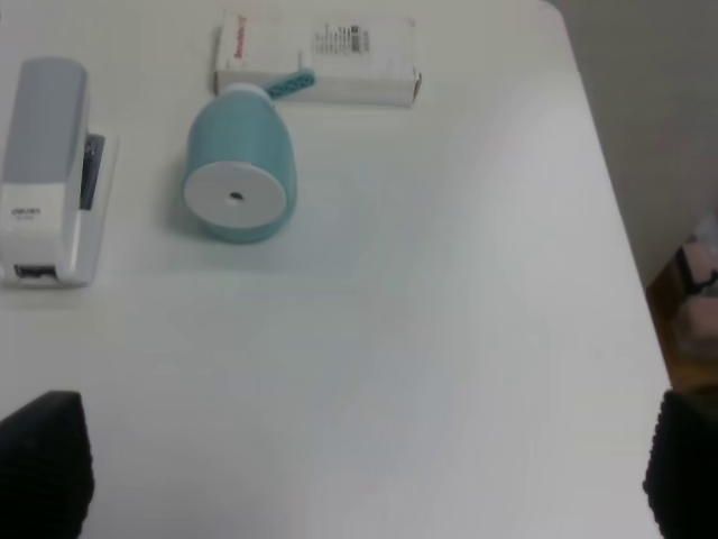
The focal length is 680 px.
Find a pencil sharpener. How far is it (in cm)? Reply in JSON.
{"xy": [238, 170], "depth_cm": 38.0}
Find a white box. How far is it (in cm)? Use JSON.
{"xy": [320, 56], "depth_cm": 52.0}
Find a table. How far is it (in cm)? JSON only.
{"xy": [449, 316], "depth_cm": 43.5}
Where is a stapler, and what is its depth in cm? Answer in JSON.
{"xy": [47, 170], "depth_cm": 39.1}
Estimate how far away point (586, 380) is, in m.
0.417
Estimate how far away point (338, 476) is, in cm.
37.0
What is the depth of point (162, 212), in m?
0.461
